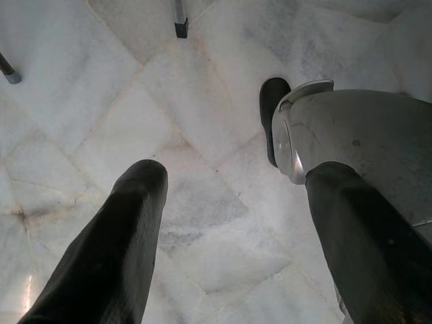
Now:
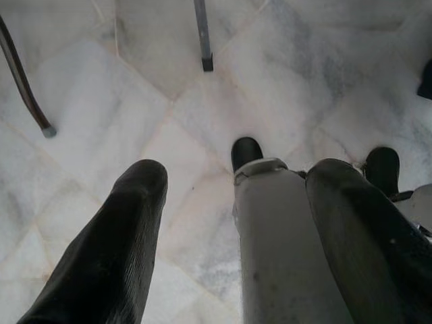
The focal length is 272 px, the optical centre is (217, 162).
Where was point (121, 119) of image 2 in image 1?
[87, 76]
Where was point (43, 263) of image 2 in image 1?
[11, 201]
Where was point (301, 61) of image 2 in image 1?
[281, 41]
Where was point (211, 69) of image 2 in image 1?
[185, 36]
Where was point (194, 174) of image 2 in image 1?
[157, 142]
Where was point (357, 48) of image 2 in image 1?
[343, 37]
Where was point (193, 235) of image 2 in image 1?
hidden
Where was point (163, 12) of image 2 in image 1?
out of view
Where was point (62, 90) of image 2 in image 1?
[26, 33]
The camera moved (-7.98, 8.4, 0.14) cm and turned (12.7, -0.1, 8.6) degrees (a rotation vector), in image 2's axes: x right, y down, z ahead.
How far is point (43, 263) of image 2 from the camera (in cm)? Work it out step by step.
In image 1: (11, 201)
Lens distortion: small
With the camera's turn undone = (11, 201) rotated by (-12.7, 0.1, -8.6) degrees = (10, 299)
Parallax in y = 299 - 263 = 36 px
Pixels from centre = 299 - 162 = 137 px
Depth = (focal length * move down - pixels from centre * move ahead) / parallax = (272 * 8.4 - 137 * 0.14) / 36 = (2284.8 - 19.18) / 36 = 2265.62 / 36 = 62.9 cm
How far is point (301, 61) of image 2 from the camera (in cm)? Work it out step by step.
In image 1: (281, 41)
Lens distortion: small
With the camera's turn undone = (281, 41) rotated by (-12.7, 0.1, -8.6) degrees = (264, 100)
Parallax in y = 100 - 61 = 39 px
Pixels from centre = 100 - 162 = -62 px
Depth = (focal length * move down - pixels from centre * move ahead) / parallax = (272 * 8.4 - (-62) * 0.14) / 39 = (2284.8 - (-8.68)) / 39 = 2293.48 / 39 = 58.8 cm
